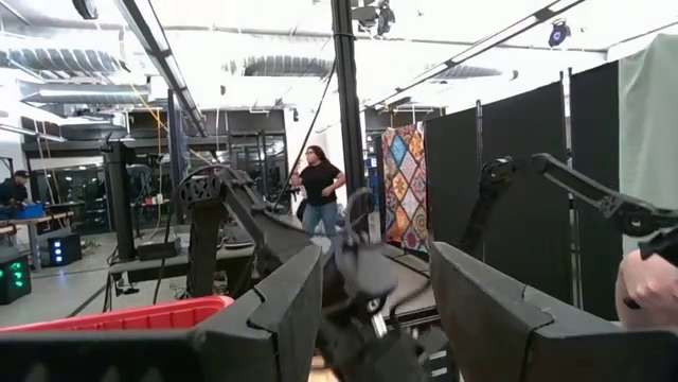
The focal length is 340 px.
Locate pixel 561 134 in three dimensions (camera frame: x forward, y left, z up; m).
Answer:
(2.328, -1.507, 0.412)

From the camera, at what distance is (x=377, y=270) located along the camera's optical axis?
0.34 m

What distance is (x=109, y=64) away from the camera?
375.3 cm

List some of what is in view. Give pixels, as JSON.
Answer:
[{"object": "person", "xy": [319, 185]}]

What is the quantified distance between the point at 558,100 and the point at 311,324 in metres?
2.80

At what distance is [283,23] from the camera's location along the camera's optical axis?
12.388 feet

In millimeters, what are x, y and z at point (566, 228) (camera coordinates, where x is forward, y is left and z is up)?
(2401, -1585, -241)

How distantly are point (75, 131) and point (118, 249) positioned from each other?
5.00 meters

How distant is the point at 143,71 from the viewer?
3907 mm

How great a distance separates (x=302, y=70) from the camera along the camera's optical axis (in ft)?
13.88

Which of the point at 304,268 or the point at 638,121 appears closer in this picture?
the point at 304,268

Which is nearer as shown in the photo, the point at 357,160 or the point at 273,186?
the point at 357,160

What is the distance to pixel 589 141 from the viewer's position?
2156mm

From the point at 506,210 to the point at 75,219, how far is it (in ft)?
18.38

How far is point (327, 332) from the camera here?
352 mm

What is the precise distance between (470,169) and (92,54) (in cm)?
407.3

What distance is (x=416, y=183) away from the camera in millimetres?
3951
